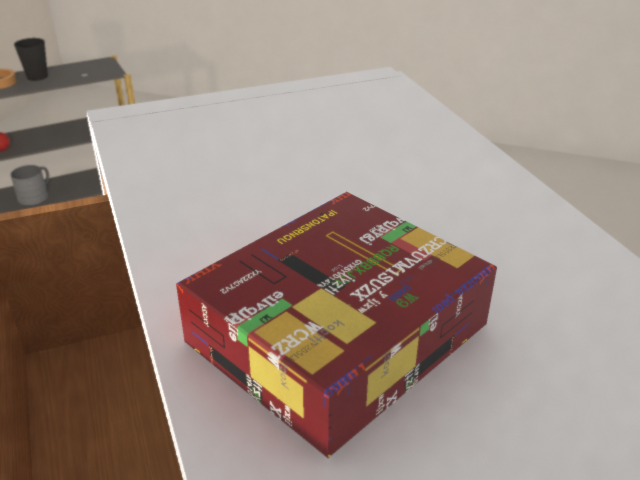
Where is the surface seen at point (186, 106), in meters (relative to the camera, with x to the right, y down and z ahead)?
(-0.080, -0.080, 0.417)

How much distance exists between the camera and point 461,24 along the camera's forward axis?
343.5 cm

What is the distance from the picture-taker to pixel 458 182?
0.35 meters

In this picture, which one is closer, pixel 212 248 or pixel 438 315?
pixel 438 315

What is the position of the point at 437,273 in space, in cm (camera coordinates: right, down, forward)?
(4.0, 1.1, 23.9)

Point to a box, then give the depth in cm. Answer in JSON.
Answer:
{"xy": [335, 315], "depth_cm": 22.1}

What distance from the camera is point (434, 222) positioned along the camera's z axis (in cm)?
31.6

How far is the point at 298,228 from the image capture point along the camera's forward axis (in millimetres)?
262

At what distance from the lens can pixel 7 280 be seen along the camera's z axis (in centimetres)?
41.5

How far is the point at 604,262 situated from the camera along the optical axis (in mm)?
292

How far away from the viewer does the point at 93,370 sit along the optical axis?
0.44 metres

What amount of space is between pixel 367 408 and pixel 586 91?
3.54 meters

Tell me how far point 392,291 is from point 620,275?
112mm

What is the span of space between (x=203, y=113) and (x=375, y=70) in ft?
0.41

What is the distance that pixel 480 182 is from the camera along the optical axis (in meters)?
0.35

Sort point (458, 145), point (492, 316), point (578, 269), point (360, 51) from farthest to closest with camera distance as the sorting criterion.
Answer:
1. point (360, 51)
2. point (458, 145)
3. point (578, 269)
4. point (492, 316)

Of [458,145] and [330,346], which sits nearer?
[330,346]

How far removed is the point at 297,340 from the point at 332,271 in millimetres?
36
